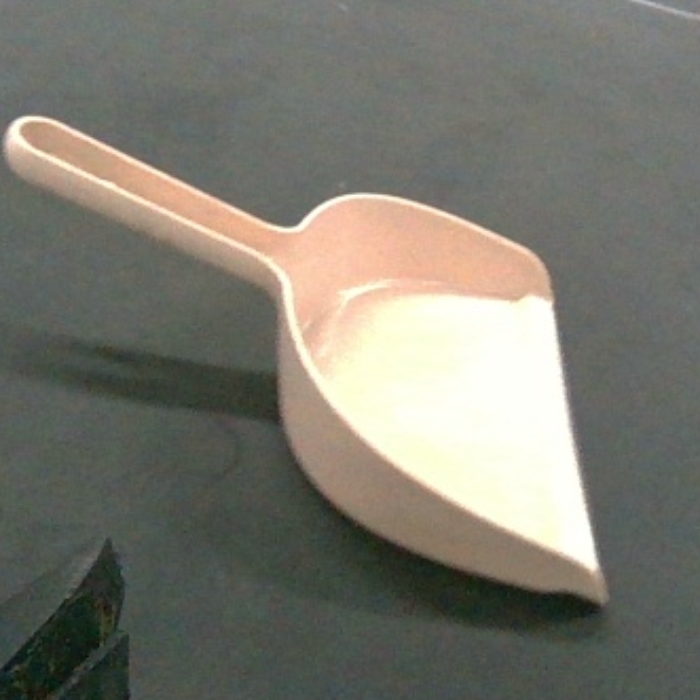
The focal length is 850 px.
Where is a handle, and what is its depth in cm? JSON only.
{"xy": [49, 153], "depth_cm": 36.6}
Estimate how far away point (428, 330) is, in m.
0.466
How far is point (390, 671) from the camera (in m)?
0.306
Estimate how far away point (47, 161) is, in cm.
34.7
